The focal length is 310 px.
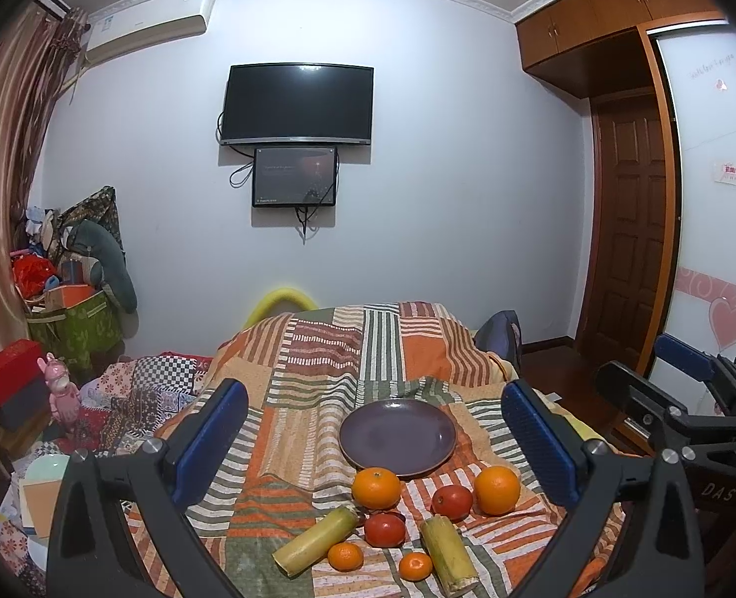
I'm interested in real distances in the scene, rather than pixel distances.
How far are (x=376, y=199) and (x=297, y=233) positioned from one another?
433 mm

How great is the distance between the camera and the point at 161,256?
129.5 centimetres

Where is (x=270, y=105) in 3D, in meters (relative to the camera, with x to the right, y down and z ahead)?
(-0.467, -0.910, 1.173)

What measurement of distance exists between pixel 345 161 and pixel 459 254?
32.06 inches

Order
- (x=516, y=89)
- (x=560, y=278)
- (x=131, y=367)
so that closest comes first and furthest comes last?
(x=131, y=367)
(x=516, y=89)
(x=560, y=278)

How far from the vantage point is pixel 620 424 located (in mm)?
1070

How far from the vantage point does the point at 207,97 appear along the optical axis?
1.14 meters

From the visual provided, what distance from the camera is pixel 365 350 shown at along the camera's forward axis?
0.75 meters

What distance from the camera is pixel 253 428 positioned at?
0.48 m

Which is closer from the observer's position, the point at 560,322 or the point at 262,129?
the point at 262,129

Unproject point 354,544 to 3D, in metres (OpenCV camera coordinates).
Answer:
(-0.016, 0.266, 0.250)

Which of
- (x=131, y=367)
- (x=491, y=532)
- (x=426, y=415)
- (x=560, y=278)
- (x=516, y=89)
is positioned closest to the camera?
(x=491, y=532)

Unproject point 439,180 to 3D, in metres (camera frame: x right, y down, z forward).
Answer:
(0.386, -0.643, 1.535)

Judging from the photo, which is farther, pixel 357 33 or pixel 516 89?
pixel 516 89

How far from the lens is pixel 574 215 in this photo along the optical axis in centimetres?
183.1

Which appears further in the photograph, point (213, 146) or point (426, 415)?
point (213, 146)

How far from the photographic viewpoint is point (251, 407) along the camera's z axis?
527 mm

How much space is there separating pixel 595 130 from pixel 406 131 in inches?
62.26

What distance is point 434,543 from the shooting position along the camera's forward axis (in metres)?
0.23

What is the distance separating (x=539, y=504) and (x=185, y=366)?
3.201 feet

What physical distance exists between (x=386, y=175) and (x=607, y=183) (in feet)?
5.48

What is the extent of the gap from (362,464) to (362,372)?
11.49 inches

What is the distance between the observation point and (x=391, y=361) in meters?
0.72
